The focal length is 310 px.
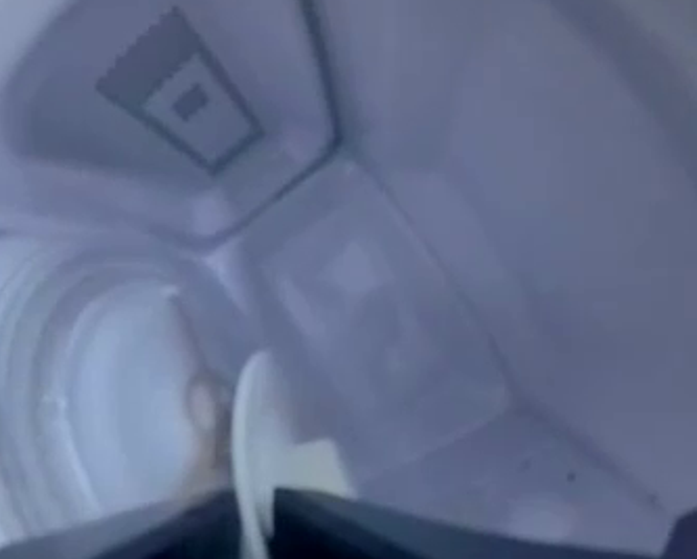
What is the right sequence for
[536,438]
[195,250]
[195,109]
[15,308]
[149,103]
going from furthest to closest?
[195,250] > [536,438] > [195,109] > [149,103] > [15,308]

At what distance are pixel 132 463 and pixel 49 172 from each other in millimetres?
140

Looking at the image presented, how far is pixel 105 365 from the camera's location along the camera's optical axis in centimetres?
10.2

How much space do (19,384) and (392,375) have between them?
25.9 centimetres

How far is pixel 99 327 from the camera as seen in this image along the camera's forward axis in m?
0.112

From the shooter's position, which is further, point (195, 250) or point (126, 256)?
point (195, 250)

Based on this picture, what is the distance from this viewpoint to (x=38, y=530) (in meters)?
0.039

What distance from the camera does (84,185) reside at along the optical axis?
133mm

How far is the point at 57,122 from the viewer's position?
0.312ft

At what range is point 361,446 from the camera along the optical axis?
0.862 feet

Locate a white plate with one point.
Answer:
[250, 419]

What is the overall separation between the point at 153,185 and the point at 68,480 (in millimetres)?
193

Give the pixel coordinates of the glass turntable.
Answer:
(70, 388)

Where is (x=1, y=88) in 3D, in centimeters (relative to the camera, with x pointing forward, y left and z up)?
(5.9, 10.7, 7.3)

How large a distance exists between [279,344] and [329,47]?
0.236 metres

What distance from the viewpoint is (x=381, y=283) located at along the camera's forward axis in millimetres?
281

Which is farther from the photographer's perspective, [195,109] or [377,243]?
[377,243]

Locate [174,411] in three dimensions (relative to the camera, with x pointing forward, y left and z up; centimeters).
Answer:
(12.2, 7.9, -6.1)

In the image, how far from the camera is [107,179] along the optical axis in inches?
5.90
